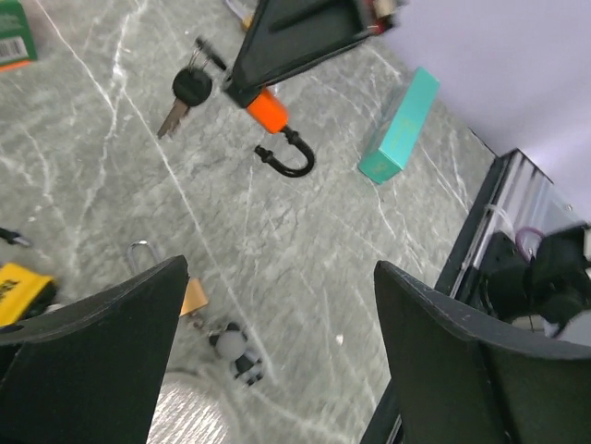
(1) Is the black-headed key within 1 inch of the gripper's line of approach? Yes or no?
Solution: no
(2) Is the gripper going to be short of the black-headed key even after moving 13 inches in the direction it points? Yes or no?
Solution: no
(3) Would a 3.9 inches advance of the TCP along its approach vector fall short of the small padlock at 196,300? Yes or no?
Solution: no
(4) Tell me whether the small padlock at 196,300 is left or right of the end effector. Tell me briefly.
Solution: Left, judging by the image.
